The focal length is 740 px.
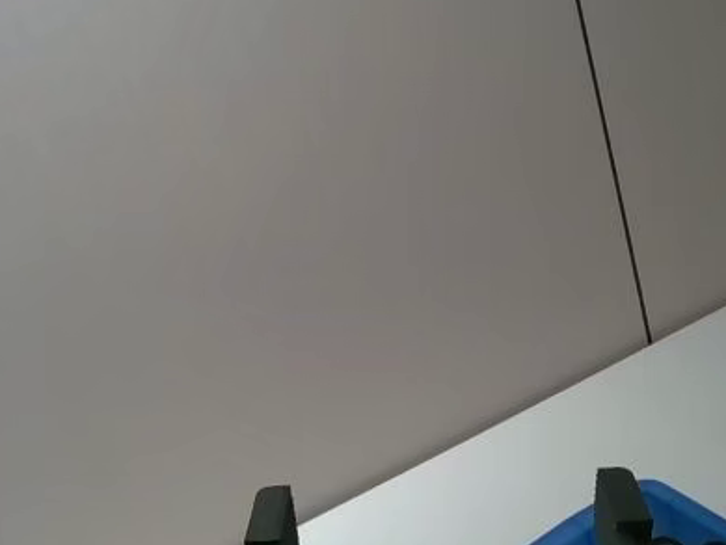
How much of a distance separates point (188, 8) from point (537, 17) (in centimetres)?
27.0

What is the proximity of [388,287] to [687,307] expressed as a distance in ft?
1.016

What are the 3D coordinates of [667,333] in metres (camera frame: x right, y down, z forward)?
(0.288, 0.058, 0.679)

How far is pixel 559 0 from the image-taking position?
57.9 cm

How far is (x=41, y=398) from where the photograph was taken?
504 mm

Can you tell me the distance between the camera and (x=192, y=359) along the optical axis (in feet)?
1.750

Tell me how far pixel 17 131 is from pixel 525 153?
372 millimetres

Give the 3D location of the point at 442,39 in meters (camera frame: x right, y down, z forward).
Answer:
(0.061, -0.178, 0.553)

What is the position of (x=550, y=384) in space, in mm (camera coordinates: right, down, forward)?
(166, 99, 644)

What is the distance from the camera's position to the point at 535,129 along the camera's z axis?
1.946ft

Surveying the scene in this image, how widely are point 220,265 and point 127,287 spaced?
6.4 cm

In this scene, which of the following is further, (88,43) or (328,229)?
(328,229)

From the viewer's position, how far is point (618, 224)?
63.7 centimetres

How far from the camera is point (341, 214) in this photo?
0.552 meters

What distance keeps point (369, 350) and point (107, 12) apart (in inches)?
11.93

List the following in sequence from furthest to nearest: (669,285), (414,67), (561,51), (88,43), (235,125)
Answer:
1. (669,285)
2. (561,51)
3. (414,67)
4. (235,125)
5. (88,43)

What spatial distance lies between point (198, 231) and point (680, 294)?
0.445 metres

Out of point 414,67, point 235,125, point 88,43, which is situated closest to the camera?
point 88,43

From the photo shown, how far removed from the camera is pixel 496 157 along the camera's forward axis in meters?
0.585

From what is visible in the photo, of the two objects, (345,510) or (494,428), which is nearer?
(345,510)

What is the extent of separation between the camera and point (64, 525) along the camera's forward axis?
522mm

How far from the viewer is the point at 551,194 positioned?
0.609 meters

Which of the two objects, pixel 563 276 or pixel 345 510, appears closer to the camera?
pixel 345 510
